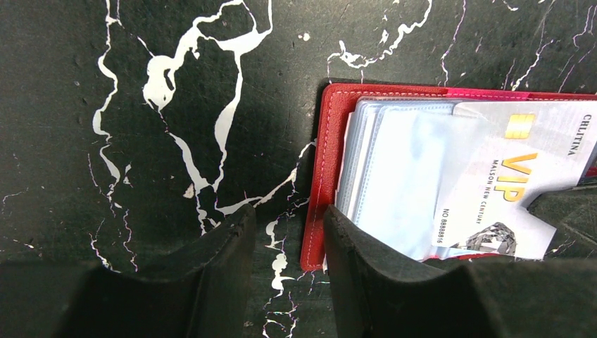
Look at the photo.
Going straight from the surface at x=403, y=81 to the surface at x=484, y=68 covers 0.039 meters.
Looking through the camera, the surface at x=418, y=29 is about 0.122 meters away.
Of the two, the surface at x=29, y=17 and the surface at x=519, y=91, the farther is the surface at x=519, y=91.
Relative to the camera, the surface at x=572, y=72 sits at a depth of 0.145 meters.
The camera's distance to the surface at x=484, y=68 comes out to 0.136 meters.
